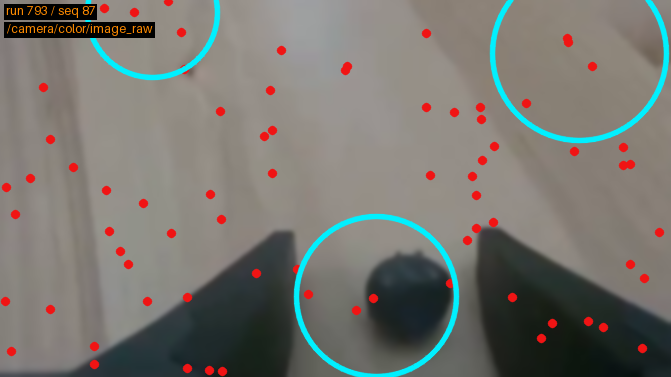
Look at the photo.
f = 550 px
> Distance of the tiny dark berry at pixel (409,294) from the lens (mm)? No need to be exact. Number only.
88
